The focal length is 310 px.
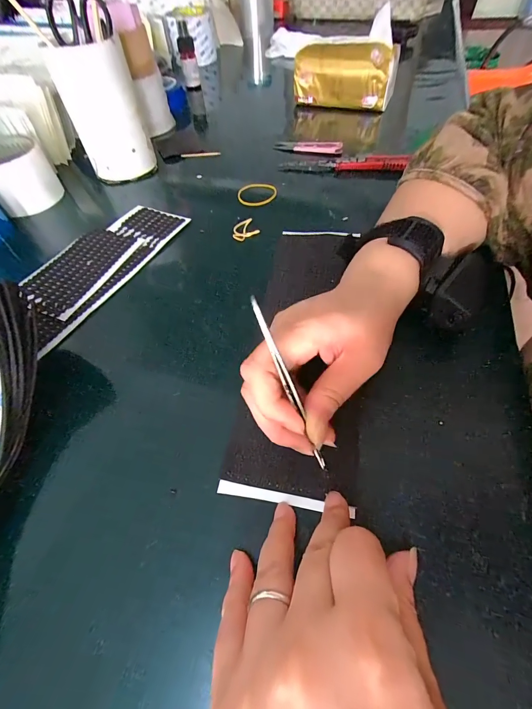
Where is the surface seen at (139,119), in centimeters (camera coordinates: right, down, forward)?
(-16.2, -30.2, 40.1)

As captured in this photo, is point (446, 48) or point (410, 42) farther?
point (446, 48)

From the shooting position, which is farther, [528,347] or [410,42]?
[410,42]

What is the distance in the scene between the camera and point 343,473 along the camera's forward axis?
0.872ft

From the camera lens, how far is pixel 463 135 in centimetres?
24.1

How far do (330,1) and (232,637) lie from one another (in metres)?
1.168

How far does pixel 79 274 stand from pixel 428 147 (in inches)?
13.83

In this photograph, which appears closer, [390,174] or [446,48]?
[390,174]

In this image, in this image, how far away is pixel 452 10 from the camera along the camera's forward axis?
78.3 cm

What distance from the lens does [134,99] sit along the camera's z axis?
0.392 metres

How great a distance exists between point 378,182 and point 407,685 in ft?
1.530

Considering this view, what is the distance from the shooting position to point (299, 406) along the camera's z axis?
0.575 feet

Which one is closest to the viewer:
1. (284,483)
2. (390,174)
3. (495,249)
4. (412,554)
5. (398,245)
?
(412,554)

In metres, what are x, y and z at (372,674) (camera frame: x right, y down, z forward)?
(0.029, 0.087, 0.085)

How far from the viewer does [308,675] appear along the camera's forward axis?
0.288 feet

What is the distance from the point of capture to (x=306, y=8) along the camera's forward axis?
766mm

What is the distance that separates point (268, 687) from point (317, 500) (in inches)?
4.16

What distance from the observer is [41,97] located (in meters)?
0.405

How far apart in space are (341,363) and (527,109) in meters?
0.250

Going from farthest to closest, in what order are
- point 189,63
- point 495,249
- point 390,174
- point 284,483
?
point 189,63, point 390,174, point 495,249, point 284,483

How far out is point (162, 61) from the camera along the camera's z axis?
22.45 inches

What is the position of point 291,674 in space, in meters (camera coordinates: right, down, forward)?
(0.007, 0.092, 0.090)

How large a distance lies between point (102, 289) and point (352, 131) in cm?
50.1
